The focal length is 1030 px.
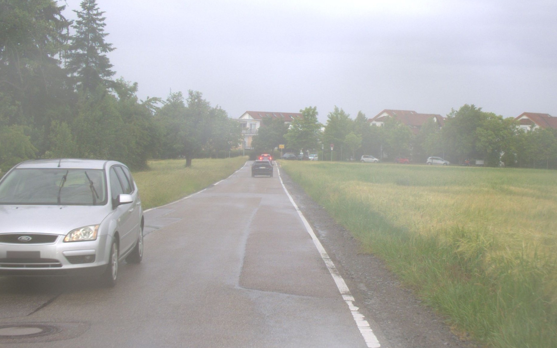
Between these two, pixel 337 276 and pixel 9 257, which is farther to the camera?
pixel 337 276

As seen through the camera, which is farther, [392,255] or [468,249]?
[392,255]

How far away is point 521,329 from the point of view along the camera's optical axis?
785cm

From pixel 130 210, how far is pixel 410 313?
171 inches

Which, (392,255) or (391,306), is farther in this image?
(392,255)

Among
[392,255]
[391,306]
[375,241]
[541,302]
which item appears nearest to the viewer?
[541,302]

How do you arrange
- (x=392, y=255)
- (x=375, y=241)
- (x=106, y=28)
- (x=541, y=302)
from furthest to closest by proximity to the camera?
(x=106, y=28) → (x=375, y=241) → (x=392, y=255) → (x=541, y=302)

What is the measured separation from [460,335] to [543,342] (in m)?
1.82

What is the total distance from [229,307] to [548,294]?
143 inches

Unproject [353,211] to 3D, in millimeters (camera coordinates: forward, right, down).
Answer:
(24543, 1793, 892)

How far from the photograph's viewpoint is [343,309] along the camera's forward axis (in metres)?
10.7

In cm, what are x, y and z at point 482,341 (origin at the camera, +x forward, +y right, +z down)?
(849, 168, 137)

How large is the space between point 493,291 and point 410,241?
6533mm

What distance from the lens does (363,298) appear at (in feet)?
37.8

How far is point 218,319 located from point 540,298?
3.05m

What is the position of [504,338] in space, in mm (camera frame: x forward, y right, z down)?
(7997, 1751, 1271)

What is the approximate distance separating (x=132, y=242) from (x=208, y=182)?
46.1 m

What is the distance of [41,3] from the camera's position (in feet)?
80.8

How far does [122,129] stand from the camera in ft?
242

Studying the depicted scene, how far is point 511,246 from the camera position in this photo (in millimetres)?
11088

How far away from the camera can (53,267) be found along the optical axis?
1185cm

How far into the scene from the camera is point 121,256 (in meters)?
12.2

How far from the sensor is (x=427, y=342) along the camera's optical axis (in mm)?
8805
